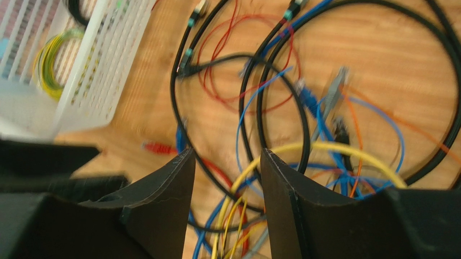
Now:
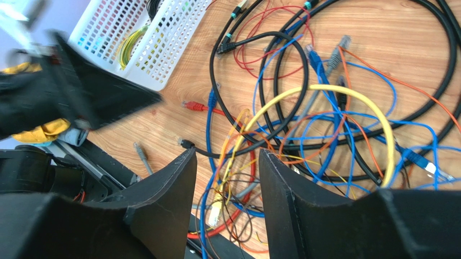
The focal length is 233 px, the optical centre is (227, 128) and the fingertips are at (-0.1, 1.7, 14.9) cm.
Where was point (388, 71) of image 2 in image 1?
[391, 109]
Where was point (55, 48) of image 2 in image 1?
out of view
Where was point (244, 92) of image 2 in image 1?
[220, 129]
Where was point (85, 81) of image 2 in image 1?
out of view
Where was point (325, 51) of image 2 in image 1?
[314, 77]
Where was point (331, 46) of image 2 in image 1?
[322, 71]
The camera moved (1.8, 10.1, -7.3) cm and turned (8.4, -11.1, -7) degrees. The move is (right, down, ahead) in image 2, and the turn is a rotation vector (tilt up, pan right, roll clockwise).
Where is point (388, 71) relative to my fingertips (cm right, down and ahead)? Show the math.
Same point in image 1: (391, 109)
Lens distortion: small
Corrected for the turn = (391, 109) rotated by (-8.4, 11.1, 7) degrees = (471, 170)
Parallax in y = 170 - 71 = 99 px
Pixels from centre = 170 - 128 = 42 px
Depth = (focal length * move down - pixels from centre * move ahead) / parallax = (233 * 10.1 - 42 * (-7.3)) / 99 = (2353.3 - (-306.6)) / 99 = 2659.9 / 99 = 26.9 cm
Right of the camera: about 18.8 cm
Down from the camera: about -6.7 cm
Offset = (right, down, depth) - fingertips = (18.8, -6.7, 26.9) - (-0.1, 1.7, 14.9) = (18.9, -8.4, 12.0) cm
Between the fingers? no
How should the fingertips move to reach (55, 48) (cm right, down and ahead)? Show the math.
Same point in image 1: out of view, so can't triangulate
Estimated depth: about 21.3 cm
Right of the camera: about -16.0 cm
Down from the camera: about -7.5 cm
Offset = (right, down, depth) - fingertips = (-16.0, -7.5, 21.3) - (-0.1, 1.7, 14.9) = (-15.9, -9.2, 6.4) cm
Between the fingers? no
